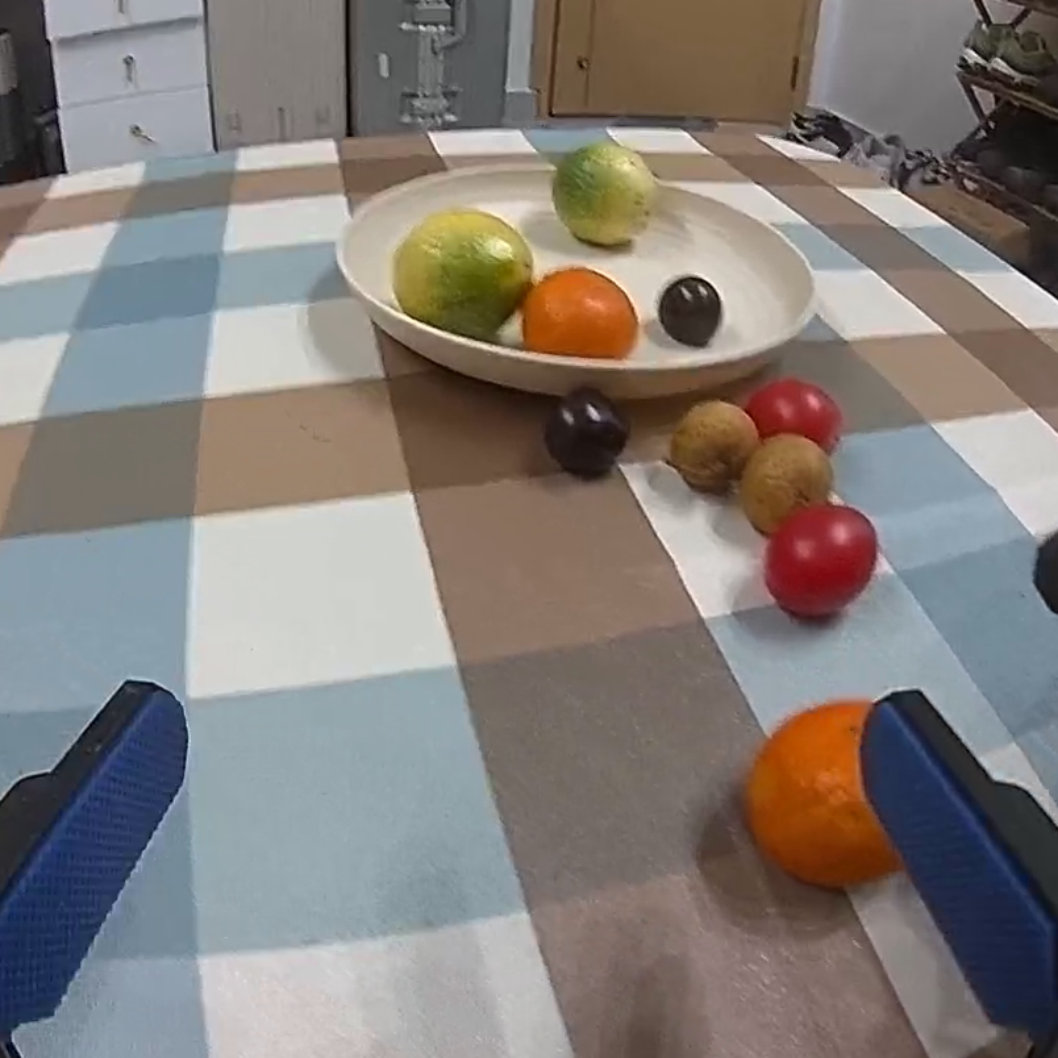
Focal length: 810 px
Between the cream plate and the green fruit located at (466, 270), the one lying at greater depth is the cream plate.
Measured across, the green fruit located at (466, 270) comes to 4.6 cm.
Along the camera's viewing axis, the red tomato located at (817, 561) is 19.3 cm out.
